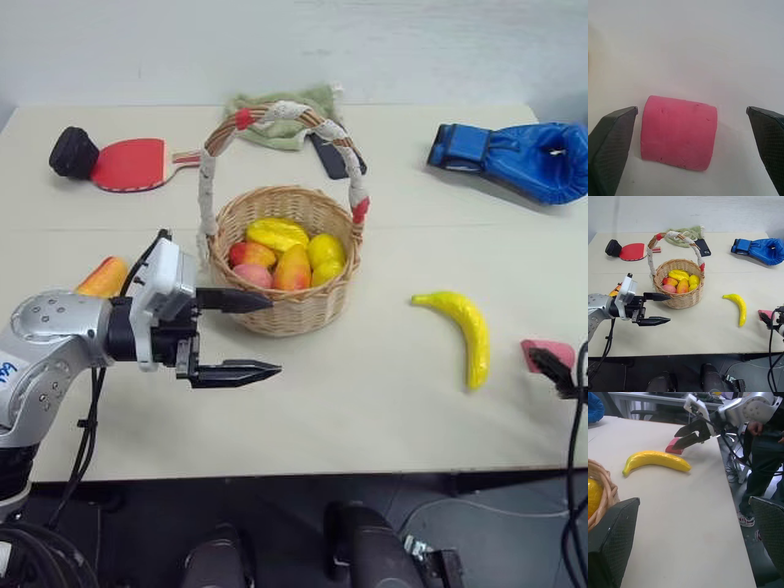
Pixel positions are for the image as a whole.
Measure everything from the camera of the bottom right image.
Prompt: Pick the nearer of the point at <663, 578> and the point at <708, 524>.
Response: The point at <663, 578>

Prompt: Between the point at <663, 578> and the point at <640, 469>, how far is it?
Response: Around 249mm

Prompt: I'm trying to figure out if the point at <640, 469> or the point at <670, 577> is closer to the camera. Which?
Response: The point at <670, 577>

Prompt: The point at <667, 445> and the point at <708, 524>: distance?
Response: Around 293mm

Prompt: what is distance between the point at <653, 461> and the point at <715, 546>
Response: Around 236mm

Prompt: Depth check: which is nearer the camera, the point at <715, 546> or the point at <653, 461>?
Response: The point at <715, 546>

